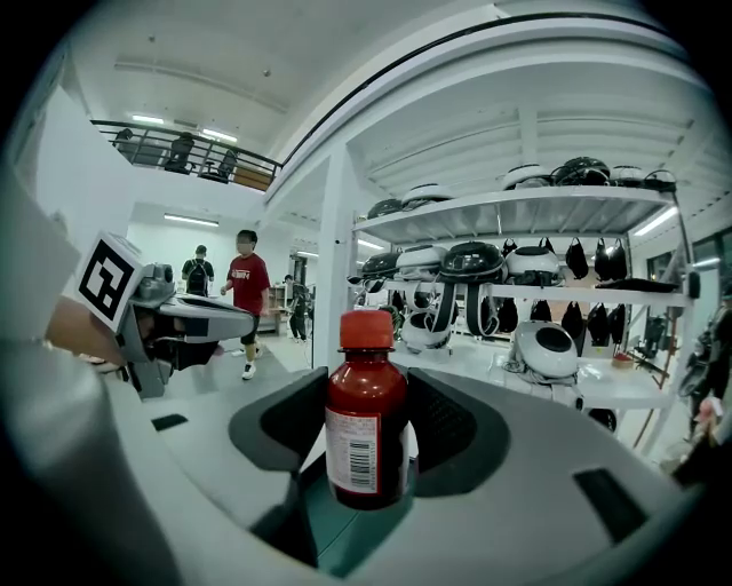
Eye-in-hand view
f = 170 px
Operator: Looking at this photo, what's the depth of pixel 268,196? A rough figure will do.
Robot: 282 centimetres
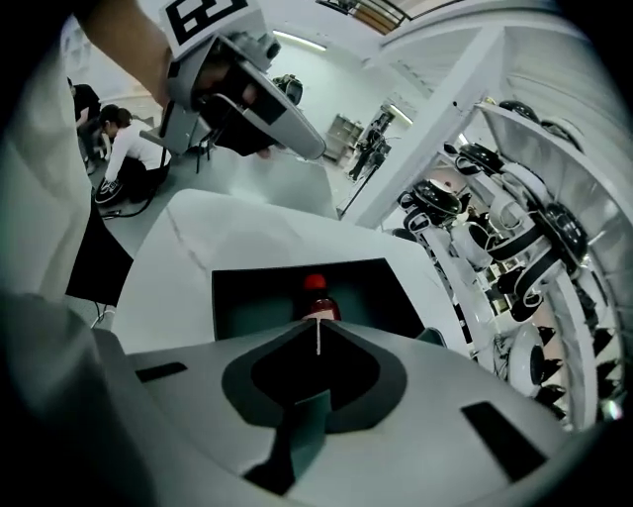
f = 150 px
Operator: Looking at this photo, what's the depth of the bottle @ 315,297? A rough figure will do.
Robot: 17 centimetres
